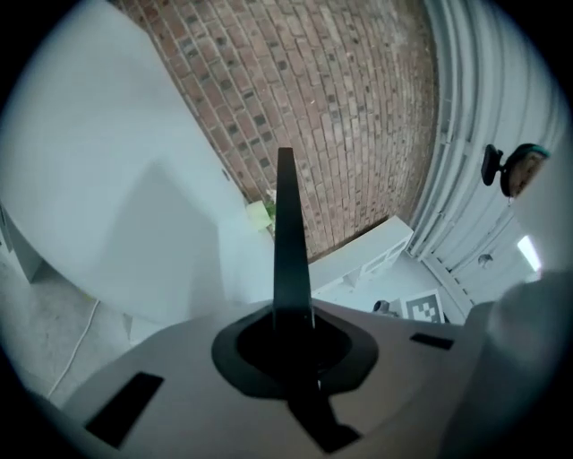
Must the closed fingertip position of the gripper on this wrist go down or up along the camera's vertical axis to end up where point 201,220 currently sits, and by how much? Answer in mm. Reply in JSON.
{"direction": "up", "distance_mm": 72}

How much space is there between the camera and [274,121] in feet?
1.60

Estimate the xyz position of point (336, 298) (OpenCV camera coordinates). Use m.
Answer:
(0.660, 0.898, 1.612)

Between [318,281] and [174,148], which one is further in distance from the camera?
[318,281]

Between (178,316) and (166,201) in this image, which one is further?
(166,201)

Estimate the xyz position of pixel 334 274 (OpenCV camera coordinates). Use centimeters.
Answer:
(40.5, 37.6, 106.8)

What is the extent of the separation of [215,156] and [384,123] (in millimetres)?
970

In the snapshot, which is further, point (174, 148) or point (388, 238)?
point (388, 238)

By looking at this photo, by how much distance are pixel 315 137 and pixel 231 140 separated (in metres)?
0.40

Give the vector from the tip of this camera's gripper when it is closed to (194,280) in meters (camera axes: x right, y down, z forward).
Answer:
(-0.125, 0.011, 0.038)

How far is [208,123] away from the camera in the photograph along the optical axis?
1.348 ft

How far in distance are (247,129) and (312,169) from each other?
0.39 m

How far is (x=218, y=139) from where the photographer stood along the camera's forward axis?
1.533 feet

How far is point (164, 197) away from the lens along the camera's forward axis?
0.482ft

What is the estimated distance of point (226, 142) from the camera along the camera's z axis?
19.13 inches

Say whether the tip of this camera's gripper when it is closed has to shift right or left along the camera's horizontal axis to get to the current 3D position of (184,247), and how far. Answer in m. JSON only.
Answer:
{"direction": "left", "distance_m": 0.145}

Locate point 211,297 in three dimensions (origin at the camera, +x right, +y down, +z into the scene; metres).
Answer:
(-0.102, 0.092, 0.160)

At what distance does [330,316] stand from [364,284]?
2.13 metres

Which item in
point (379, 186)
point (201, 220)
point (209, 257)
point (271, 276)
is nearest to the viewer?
point (209, 257)

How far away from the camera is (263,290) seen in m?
0.33

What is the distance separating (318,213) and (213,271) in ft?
2.72

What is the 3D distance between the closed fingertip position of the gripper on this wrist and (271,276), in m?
0.38

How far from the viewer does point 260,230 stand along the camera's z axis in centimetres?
66.4

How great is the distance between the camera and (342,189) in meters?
0.85

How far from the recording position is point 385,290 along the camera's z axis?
177.1 cm

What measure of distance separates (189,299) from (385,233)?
4.758 ft

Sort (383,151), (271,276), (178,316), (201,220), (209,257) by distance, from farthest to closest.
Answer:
(383,151) > (271,276) > (201,220) > (209,257) > (178,316)
